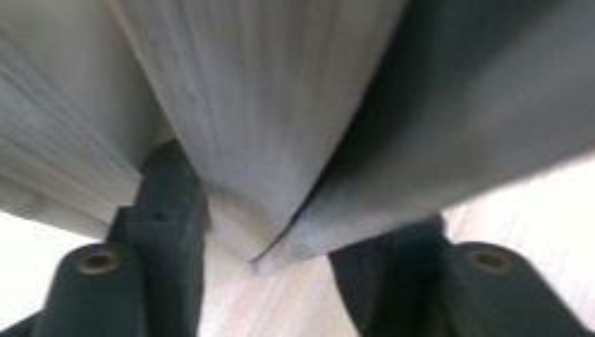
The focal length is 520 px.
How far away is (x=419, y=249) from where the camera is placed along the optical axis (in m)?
0.083

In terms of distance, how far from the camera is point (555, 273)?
0.738 feet

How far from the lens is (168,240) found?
0.076 meters

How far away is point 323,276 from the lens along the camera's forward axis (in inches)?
8.53

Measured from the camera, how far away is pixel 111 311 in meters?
0.060

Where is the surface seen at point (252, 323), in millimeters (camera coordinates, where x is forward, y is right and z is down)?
(210, -19, 62)

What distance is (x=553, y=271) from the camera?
0.738ft

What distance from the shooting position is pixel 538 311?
68 millimetres

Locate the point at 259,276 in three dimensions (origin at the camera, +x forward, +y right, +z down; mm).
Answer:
(213, -16, 44)

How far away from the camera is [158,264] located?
0.075 meters

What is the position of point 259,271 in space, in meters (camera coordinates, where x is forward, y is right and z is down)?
(0.205, -0.016, 0.040)

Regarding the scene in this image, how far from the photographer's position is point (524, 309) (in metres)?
0.068
